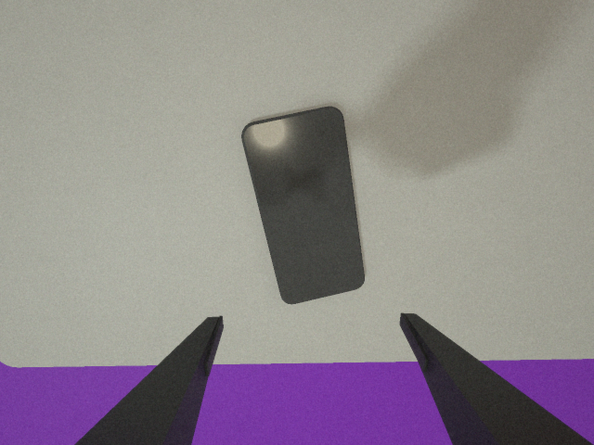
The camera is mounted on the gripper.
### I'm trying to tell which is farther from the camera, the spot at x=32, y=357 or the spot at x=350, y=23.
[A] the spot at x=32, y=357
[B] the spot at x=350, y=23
[A]

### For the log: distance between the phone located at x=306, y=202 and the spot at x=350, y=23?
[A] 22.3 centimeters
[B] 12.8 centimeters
[B]

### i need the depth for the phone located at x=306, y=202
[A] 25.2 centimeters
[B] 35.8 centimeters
[A]

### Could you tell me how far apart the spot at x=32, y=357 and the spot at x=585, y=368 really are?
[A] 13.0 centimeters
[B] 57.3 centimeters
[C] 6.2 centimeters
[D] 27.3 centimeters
[B]

